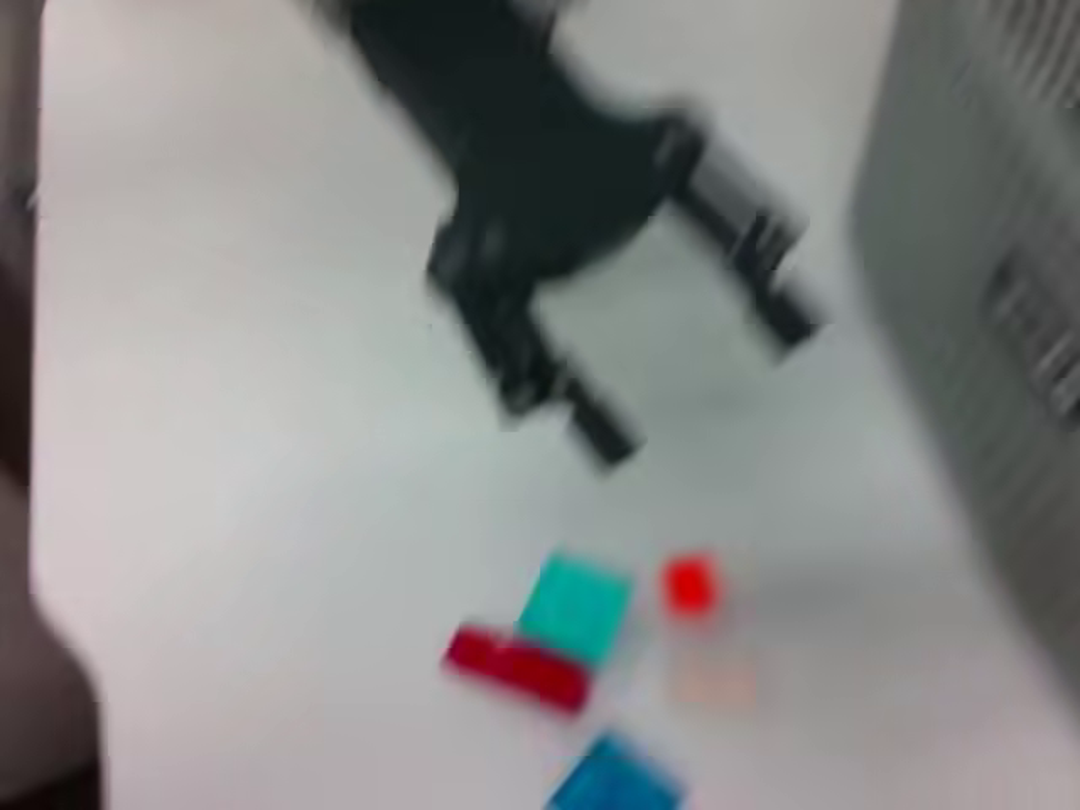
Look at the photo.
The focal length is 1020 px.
If you measured the small red block located at (x=527, y=667) with a tape, what would you get along its longest side in centimetres? Roughly is fine. Write numbers in words.
=> five centimetres
Not the length, the width: how wide is the teal block located at (x=579, y=599) in centimetres? Roughly is fine. Write numbers in words.
=> three centimetres
In this image, is the small red block located at (x=527, y=667) narrower than 3.3 centimetres?
=> yes
I want to know how far the teal block located at (x=579, y=599) is from the small red block located at (x=527, y=667). Measure in centimetres. Roughly is fine. Write numbers in words.
=> three centimetres
